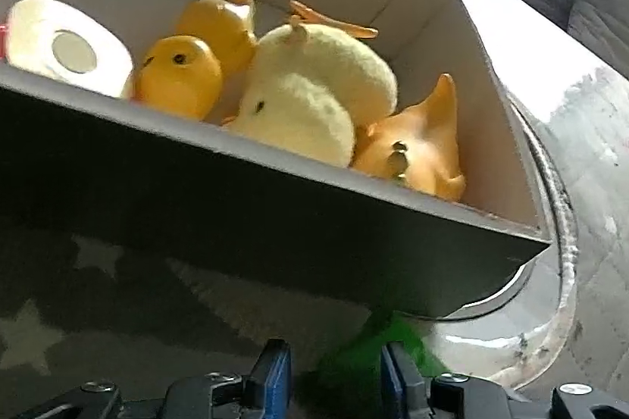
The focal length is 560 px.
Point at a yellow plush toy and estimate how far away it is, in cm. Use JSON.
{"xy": [317, 82], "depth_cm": 22.4}
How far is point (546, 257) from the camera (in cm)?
34.1
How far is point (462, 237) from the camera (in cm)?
19.9
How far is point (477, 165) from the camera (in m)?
0.262
